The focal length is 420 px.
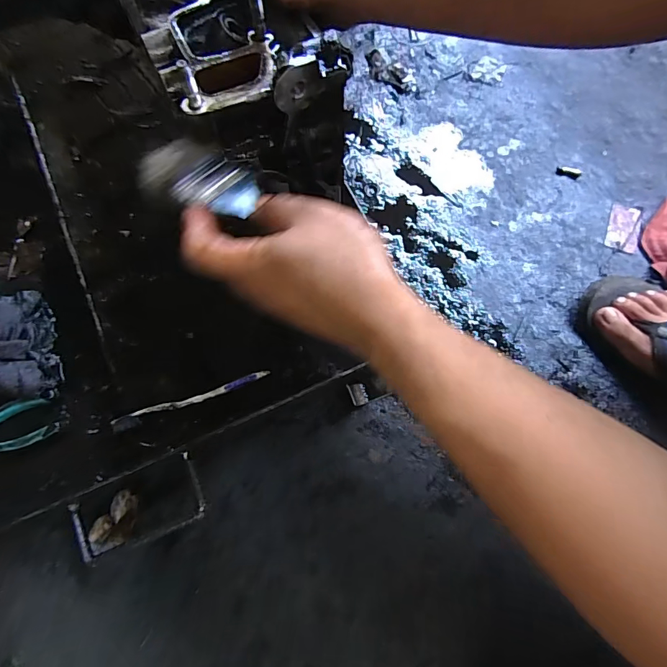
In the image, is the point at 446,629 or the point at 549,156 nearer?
the point at 446,629

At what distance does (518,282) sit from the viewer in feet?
1.773

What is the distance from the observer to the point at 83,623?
0.428m

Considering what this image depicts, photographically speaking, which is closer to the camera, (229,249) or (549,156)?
(229,249)

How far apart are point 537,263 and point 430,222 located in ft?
0.490

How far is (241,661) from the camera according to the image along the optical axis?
1.385 ft

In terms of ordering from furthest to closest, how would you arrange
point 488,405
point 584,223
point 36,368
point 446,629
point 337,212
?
point 584,223 > point 36,368 > point 446,629 > point 337,212 > point 488,405

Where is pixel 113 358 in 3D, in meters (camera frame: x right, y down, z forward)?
(-0.261, 0.029, 0.498)

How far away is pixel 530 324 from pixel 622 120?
357 millimetres

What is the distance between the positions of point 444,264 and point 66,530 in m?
0.538

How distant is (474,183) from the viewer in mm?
586

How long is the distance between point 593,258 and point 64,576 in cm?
72.7

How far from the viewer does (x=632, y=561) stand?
176 mm

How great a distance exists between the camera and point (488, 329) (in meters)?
0.520

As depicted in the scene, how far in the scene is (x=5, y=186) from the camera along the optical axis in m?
0.570

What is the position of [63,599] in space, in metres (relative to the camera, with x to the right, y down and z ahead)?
(-0.280, 0.275, 0.432)

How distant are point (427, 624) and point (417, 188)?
20.46 inches

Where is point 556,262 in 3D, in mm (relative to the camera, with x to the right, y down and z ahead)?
(294, -94, 550)

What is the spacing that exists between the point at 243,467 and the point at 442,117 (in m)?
0.562

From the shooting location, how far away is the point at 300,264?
224 millimetres

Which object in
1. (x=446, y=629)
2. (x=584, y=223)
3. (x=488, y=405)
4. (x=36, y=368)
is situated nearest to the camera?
(x=488, y=405)

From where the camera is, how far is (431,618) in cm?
41.8
